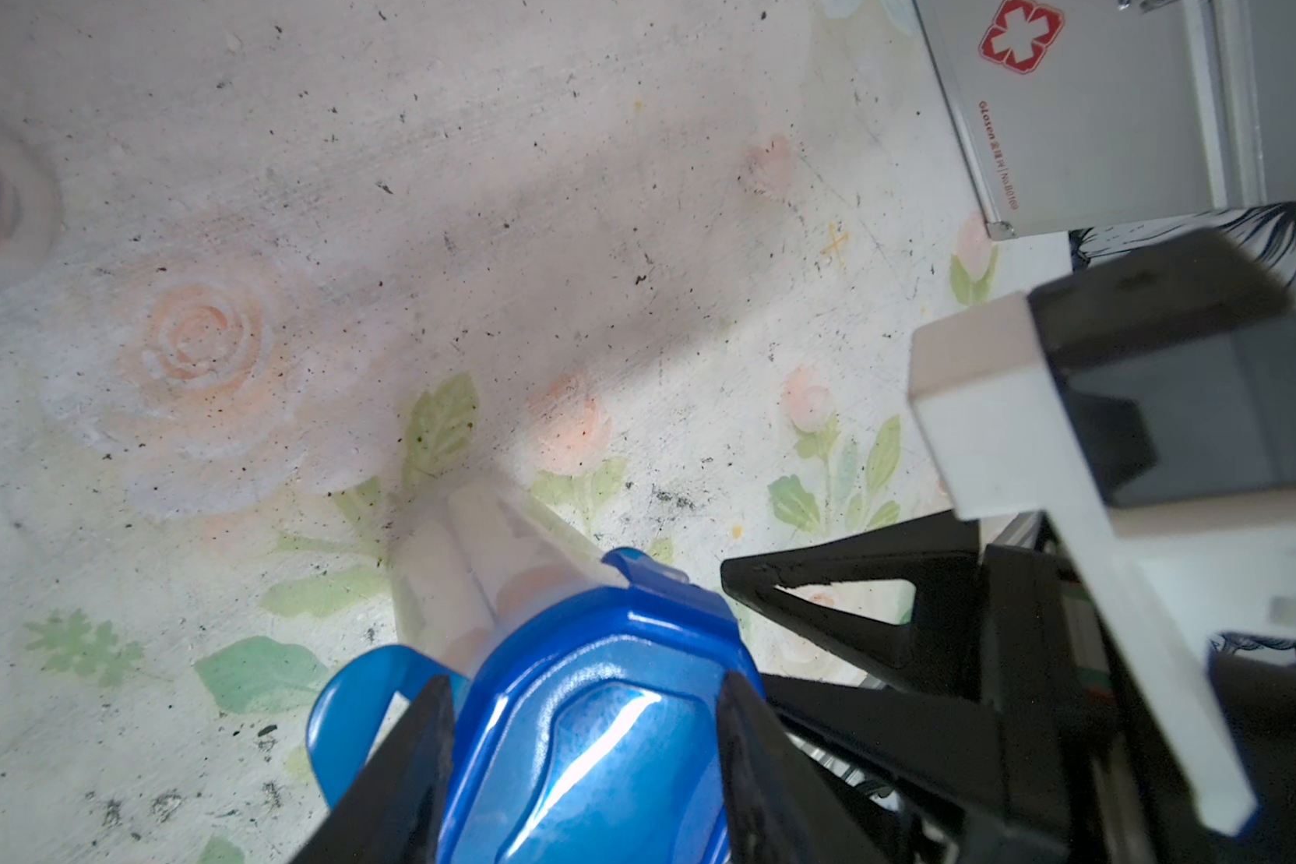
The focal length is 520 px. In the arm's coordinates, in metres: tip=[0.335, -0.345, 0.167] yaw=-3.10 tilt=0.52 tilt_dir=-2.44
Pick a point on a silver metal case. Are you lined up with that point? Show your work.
Silver metal case: pixel (1090, 96)
Going straight down, the gripper lands at: (577, 682)
Error right in the picture: about 0.351 m
Error up in the picture: about 0.181 m
Picture right, in the arm's axes = (cos(yaw), sin(yaw)) = (cos(-3.10), sin(-3.10)) = (-0.999, -0.042)
Picture up, in the arm's axes = (-sin(yaw), cos(yaw)) = (0.042, -0.999)
Move = error right * picture right + error up * picture up = 0.351 * (-0.999, -0.042) + 0.181 * (0.042, -0.999) = (-0.343, -0.196) m
Target = tip + move = (0.335, -0.345) + (-0.343, -0.196) = (-0.008, -0.541) m
Distance to move = sqrt((-0.343)^2 + (-0.196)^2) = 0.395 m
Lined up (within 0.02 m)? 0.395 >= 0.02, so no
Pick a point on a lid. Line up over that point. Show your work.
Lid: pixel (589, 749)
Going straight down, the gripper lands at: (577, 682)
Error right in the picture: about 0.003 m
Error up in the picture: about -0.015 m
Picture right, in the arm's axes = (cos(yaw), sin(yaw)) = (cos(-3.10), sin(-3.10)) = (-0.999, -0.042)
Picture up, in the arm's axes = (-sin(yaw), cos(yaw)) = (0.042, -0.999)
Move = error right * picture right + error up * picture up = 0.003 * (-0.999, -0.042) + (-0.015) * (0.042, -0.999) = (-0.004, 0.015) m
Target = tip + move = (0.335, -0.345) + (-0.004, 0.015) = (0.331, -0.330) m
Distance to move = sqrt((-0.004)^2 + 0.015^2) = 0.016 m
Already lined up (within 0.02 m)? 0.016 < 0.02, so yes
